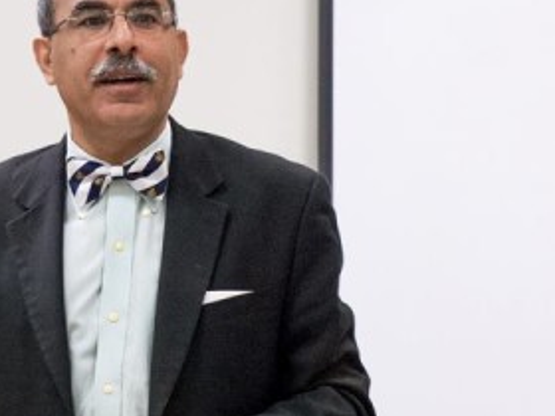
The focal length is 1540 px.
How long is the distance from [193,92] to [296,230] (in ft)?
5.28

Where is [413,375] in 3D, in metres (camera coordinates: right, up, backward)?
(0.33, -0.41, -3.79)

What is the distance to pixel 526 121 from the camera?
12.6 ft

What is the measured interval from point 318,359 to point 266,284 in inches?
5.3

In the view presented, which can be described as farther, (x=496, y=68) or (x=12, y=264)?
(x=496, y=68)

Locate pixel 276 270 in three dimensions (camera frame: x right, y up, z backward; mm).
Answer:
(-2, -92, -2270)

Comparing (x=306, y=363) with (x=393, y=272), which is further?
(x=393, y=272)

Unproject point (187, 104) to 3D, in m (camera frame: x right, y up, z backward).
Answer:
(-0.23, 0.26, -3.86)

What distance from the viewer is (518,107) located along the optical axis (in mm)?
3844

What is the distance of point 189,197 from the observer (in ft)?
7.57

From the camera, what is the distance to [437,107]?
3.84 metres

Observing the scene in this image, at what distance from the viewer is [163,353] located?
2.19m

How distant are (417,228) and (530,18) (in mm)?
597

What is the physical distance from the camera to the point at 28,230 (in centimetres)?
231

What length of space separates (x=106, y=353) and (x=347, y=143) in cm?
170

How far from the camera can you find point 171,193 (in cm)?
232

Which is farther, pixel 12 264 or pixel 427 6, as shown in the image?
pixel 427 6

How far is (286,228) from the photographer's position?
230 centimetres

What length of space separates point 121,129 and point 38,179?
166 millimetres

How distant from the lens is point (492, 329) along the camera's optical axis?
3.81m

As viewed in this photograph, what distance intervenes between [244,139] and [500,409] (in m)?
0.91
